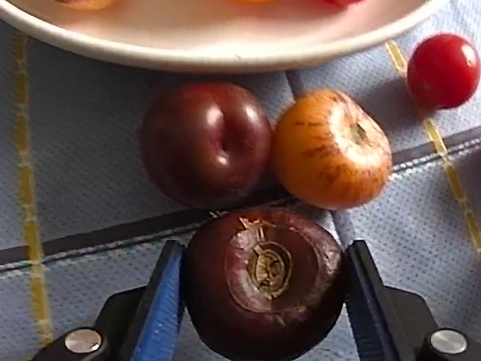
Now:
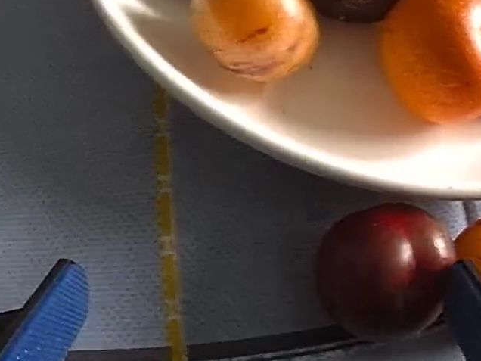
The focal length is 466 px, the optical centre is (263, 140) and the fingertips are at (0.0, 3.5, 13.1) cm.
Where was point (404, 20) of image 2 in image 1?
out of view
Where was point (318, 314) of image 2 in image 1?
[161, 198]
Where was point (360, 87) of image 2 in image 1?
out of view
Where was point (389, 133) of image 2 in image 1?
[208, 25]
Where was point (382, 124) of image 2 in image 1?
[201, 20]
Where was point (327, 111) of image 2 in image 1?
[152, 22]
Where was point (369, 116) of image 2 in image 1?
[190, 17]
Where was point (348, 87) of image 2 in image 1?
[173, 1]
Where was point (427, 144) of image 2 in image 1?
[243, 29]
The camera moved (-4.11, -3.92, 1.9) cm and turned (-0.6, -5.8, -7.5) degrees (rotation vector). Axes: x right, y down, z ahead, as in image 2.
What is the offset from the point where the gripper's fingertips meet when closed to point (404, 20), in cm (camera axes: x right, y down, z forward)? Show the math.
In image 1: out of view, so can't triangulate
Estimated depth ≈ 13.7 cm
Right of the camera ≈ 4.4 cm
Down from the camera ≈ -3.7 cm
Offset = (right, down, depth) - fingertips = (4.4, -3.7, 13.7) - (0.0, 3.5, 13.1) = (4.4, -7.2, 0.6) cm
Is that point where the fingertips would close? no
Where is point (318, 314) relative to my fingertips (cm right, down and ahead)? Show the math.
In image 1: (161, 198)
Lens distortion: noticeable, but triangulation still works here
Corrected for the turn = (161, 198) rotated by (0.6, 5.8, 7.5) degrees = (203, 182)
Shift in y = 182 - 314 = -132 px
Pixels from centre = 182 - 140 = 42 px
Depth = (focal length * move down - pixels from centre * move ahead) / shift = (466 * (-3.92) - 42 * 1.9) / (-132) = (-1826.72 - 79.8) / (-132) = -1906.52 / (-132) = 14.4 cm
Right of the camera ≈ 1.8 cm
Down from the camera ≈ 5.7 cm
Offset = (right, down, depth) - fingertips = (1.8, 5.7, 14.4) - (0.0, 3.5, 13.1) = (1.8, 2.2, 1.3) cm
Is that point where the fingertips would close? no
